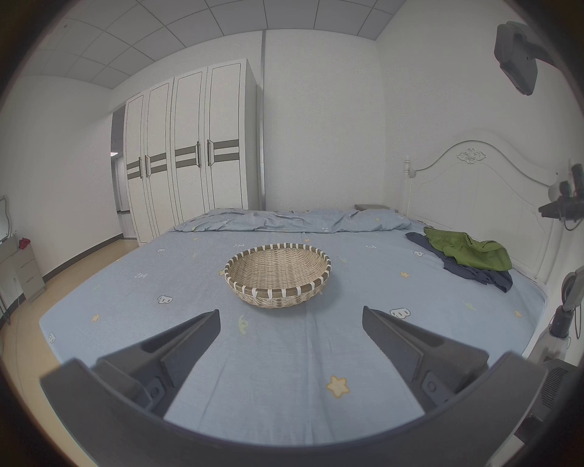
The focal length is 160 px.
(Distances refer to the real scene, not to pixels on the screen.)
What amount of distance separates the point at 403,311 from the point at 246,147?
1543mm

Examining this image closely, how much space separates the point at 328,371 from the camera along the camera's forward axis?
0.203 meters

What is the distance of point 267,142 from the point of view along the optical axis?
5.501 feet

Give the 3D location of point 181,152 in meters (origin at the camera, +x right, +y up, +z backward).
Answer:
(-1.053, 0.775, -1.212)

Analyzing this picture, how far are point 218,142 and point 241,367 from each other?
1551 millimetres

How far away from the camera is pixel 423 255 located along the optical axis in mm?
575

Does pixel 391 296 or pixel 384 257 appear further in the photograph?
pixel 384 257

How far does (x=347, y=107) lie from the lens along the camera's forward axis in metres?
1.524

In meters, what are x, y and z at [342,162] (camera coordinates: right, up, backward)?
(0.607, 0.861, -1.762)

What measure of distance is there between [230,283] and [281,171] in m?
1.696

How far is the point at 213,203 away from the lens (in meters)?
1.392

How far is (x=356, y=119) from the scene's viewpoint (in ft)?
5.162

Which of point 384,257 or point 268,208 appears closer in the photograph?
point 384,257

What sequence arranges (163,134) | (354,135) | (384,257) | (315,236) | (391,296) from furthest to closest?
(354,135)
(163,134)
(315,236)
(384,257)
(391,296)

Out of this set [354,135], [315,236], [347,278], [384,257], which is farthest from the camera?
[354,135]

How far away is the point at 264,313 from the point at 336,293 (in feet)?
0.631

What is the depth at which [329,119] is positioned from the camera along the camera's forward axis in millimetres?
1591

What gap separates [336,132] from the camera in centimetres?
164.1

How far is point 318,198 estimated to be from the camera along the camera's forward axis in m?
1.893

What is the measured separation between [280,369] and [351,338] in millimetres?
148

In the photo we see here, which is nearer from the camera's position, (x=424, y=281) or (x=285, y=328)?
(x=285, y=328)

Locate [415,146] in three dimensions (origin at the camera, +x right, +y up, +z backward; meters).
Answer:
(1.139, 0.810, -1.115)

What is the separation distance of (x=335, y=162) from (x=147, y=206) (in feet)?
7.350
